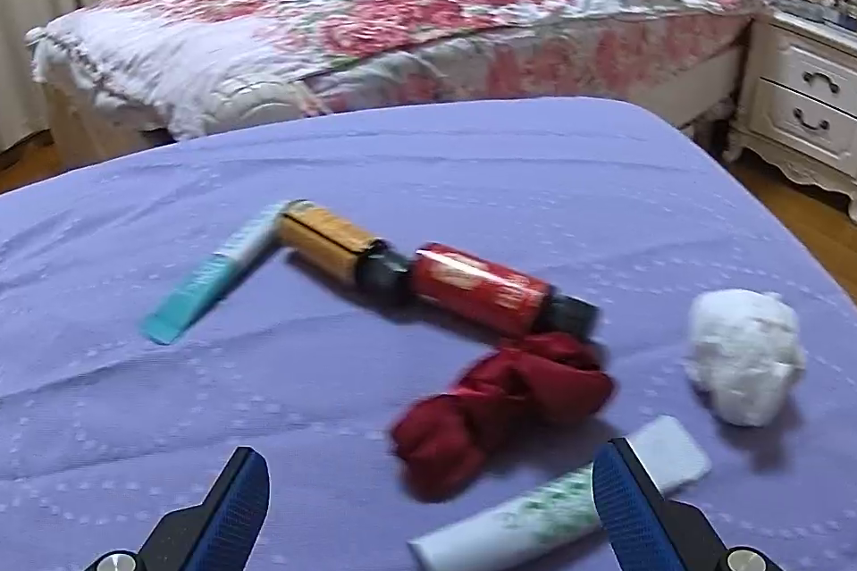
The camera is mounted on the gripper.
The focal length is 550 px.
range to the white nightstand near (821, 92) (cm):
124.1
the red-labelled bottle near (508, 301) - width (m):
0.023
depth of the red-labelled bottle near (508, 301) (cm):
19.2
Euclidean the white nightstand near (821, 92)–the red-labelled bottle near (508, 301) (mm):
1697
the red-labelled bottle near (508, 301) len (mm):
69
